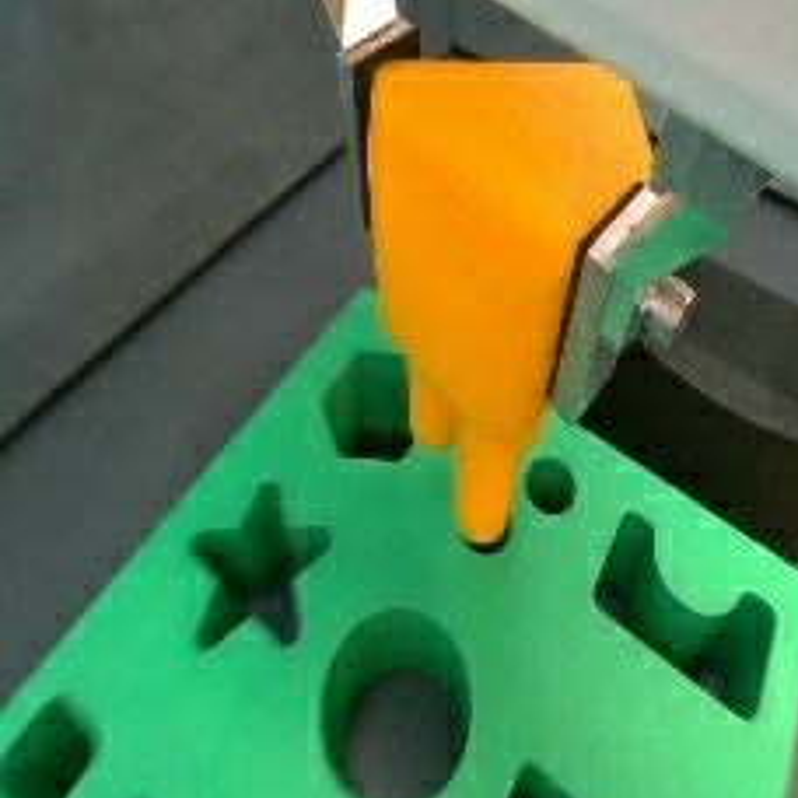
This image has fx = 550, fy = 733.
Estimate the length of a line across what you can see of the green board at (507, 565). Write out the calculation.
Actual size ~ 26.1 cm
Edges: (127, 565), (785, 565)
Size in the image = 785 - 127 = 658 px
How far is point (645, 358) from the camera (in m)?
0.27
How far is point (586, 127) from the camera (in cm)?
12.8
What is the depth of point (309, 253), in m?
0.39
